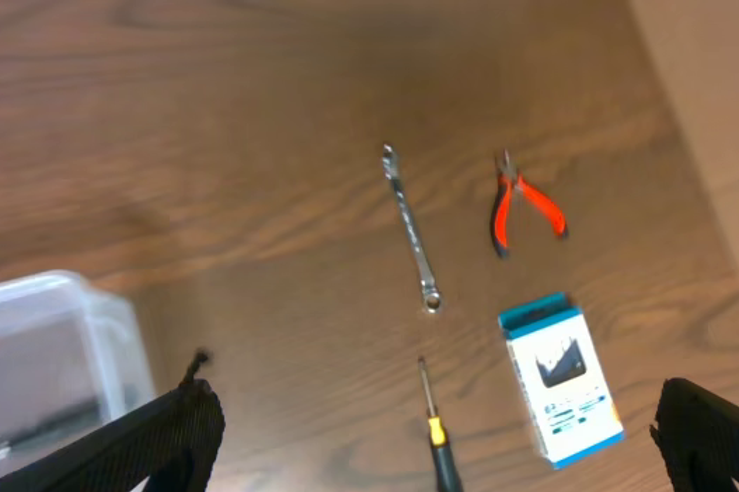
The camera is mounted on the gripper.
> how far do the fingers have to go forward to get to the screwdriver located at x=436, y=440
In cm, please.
23.1 centimeters forward.
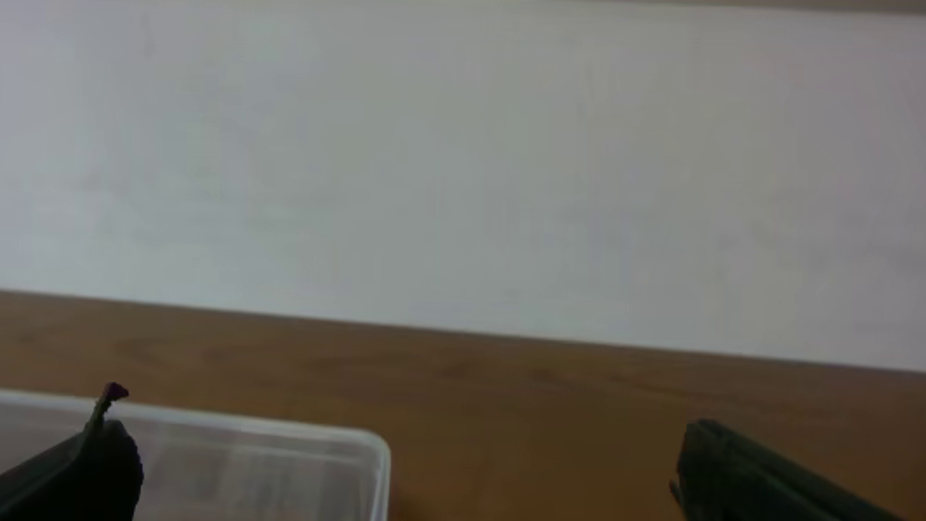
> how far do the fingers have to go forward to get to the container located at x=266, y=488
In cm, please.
16.1 centimeters forward.
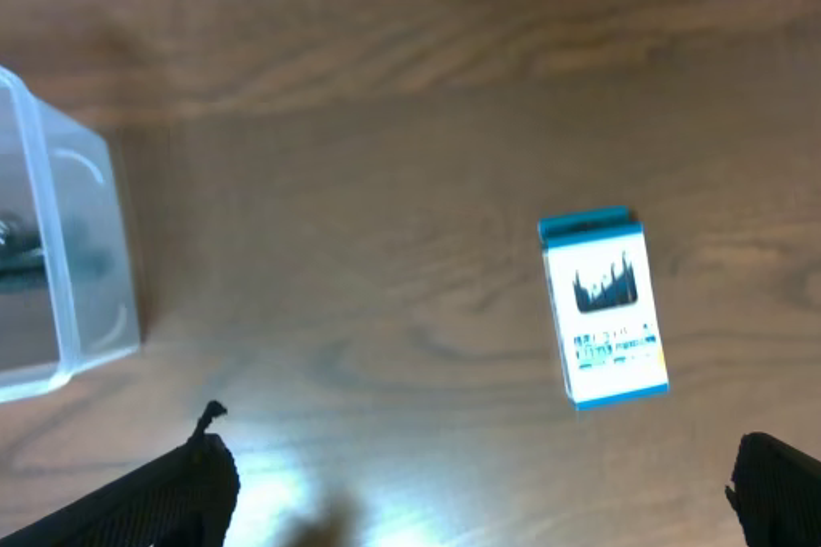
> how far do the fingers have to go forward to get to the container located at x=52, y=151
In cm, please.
23.2 centimeters forward.
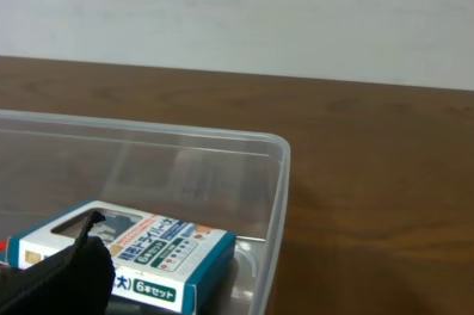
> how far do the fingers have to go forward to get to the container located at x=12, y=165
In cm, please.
18.5 centimeters forward.
